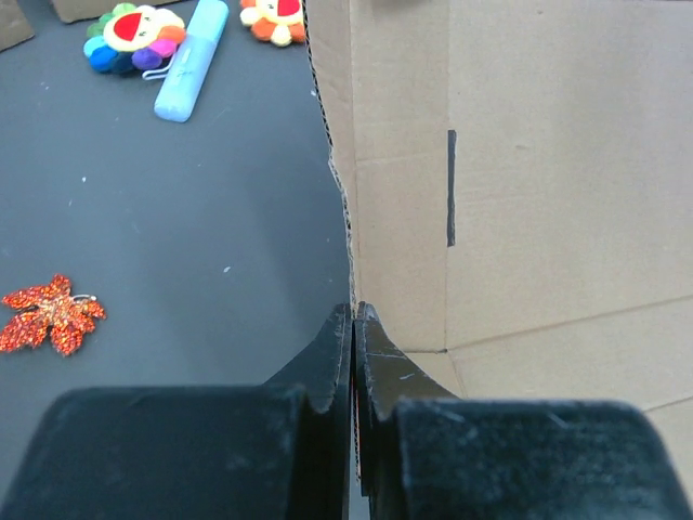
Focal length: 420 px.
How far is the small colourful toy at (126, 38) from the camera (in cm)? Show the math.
Physical size ~ 6.6 cm
Edge pixels: (88, 38), (183, 38)
Apparent size = 183 - 88 = 95 px
Depth = focal length * physical size / apparent size = 420 * 6.6 / 95 = 29.2 cm
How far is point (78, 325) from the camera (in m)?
0.211
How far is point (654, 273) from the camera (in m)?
0.256
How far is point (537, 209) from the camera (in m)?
0.231
